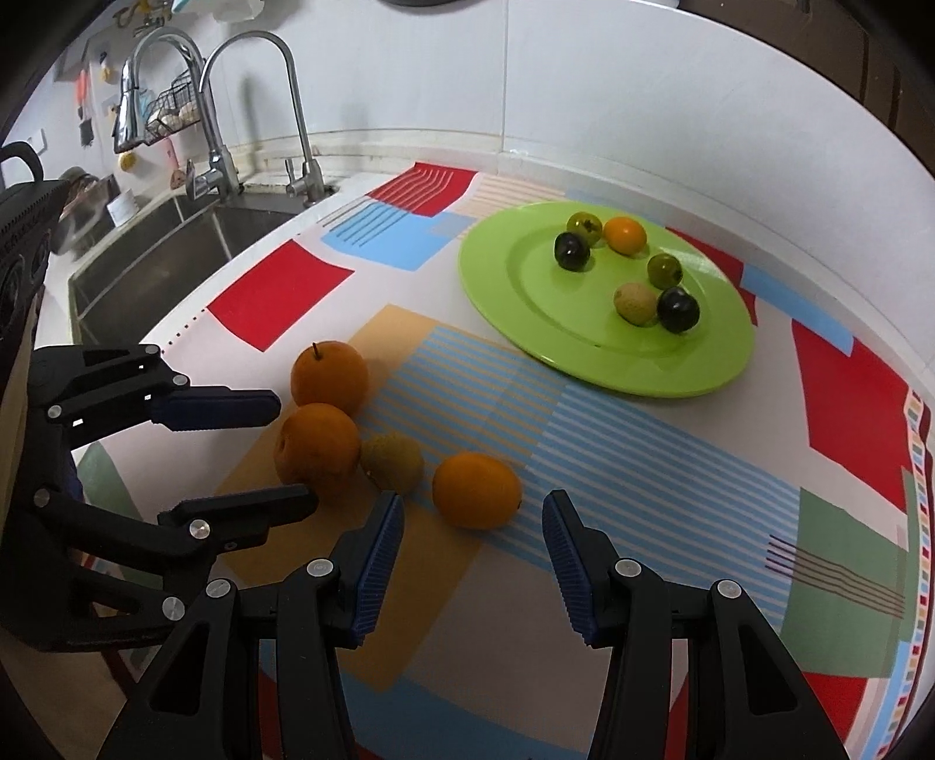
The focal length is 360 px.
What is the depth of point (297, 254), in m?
0.26
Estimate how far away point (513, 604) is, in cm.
12.8
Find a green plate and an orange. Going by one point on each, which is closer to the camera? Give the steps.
Green plate: pixel (560, 315), depth ≈ 21.7 cm
Orange: pixel (475, 491), depth ≈ 13.1 cm
Depths: 13.1 < 21.7
Answer: orange
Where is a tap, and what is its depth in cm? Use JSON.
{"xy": [310, 183], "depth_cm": 35.8}
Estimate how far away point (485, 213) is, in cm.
30.9
